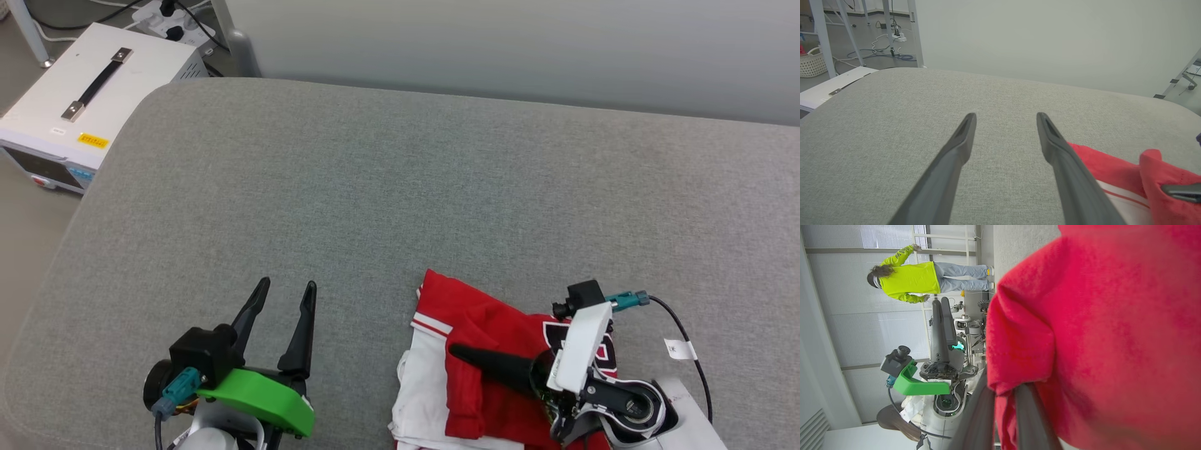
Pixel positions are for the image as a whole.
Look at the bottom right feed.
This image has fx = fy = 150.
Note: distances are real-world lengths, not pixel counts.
Pixel column 880, row 258 and pixel column 888, row 364 are 10.1 feet apart.
Of the two, pixel column 880, row 258 and pixel column 893, row 358, the one nearest the camera is pixel column 893, row 358.
Between pixel column 888, row 364 and pixel column 835, row 273, the lens is nearest to pixel column 888, row 364.
The segment joining pixel column 835, row 273 and pixel column 893, row 358 has a length of 10.8 feet.
